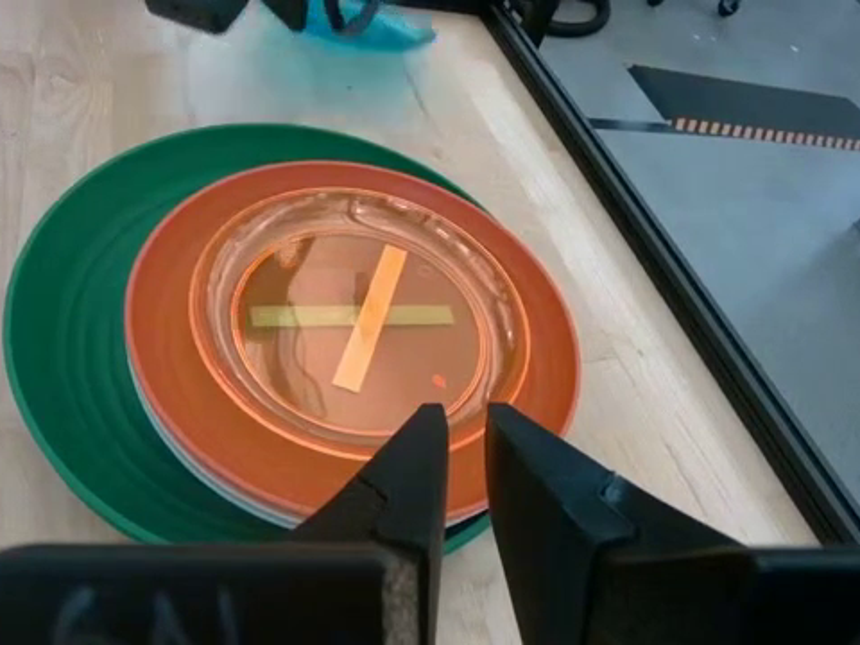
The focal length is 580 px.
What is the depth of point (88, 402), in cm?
23.5
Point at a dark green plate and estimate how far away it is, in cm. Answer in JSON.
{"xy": [119, 466], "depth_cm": 22.2}
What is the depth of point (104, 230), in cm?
28.1
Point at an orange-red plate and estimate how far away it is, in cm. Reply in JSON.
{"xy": [266, 289], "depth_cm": 27.8}
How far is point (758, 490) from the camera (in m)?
0.33
